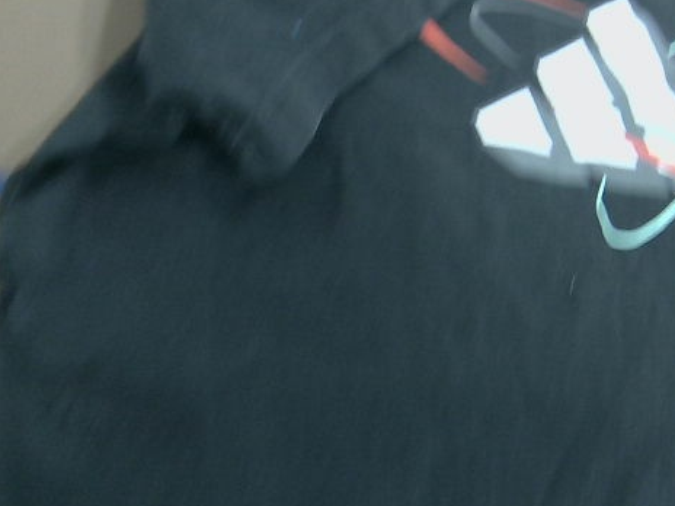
Operator: am i right that pixel column 549, row 476 is further from camera than pixel column 483, row 37
(Y/N)
Robot: N
Operator: Which one's nearer, pixel column 338, row 266 or pixel column 514, row 102?
Robot: Pixel column 338, row 266
Operator: What's the additional depth of pixel column 592, row 450 compared with pixel column 265, row 375? Answer in centimeters.
Robot: 4.2 cm
Operator: Can you estimate how far pixel column 549, row 476 is from pixel column 592, row 450? Answer in centimeters.
Robot: 2.5 cm
Operator: how far away is pixel column 386, row 23 from the camera in this shot
Answer in centimeters.
Robot: 30.7 cm
